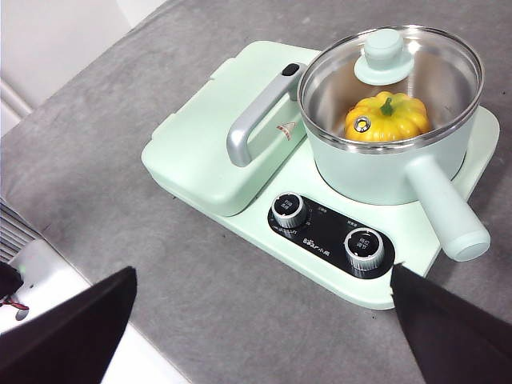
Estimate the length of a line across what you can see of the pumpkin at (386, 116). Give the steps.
Physical size ≈ 7.5 cm
Edges: (346, 116), (426, 116)
Size in the image = 426 - 346 = 80 px
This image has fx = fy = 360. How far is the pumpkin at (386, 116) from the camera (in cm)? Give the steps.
Distance from the camera = focal length × physical size / size in the image = 360 × 7.5 / 80 = 33.8 cm
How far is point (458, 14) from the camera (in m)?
0.569
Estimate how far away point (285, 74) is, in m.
0.402
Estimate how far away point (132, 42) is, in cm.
83.7
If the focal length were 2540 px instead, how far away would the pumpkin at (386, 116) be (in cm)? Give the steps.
Distance from the camera = focal length × physical size / size in the image = 2540 × 7.5 / 80 = 238.1 cm
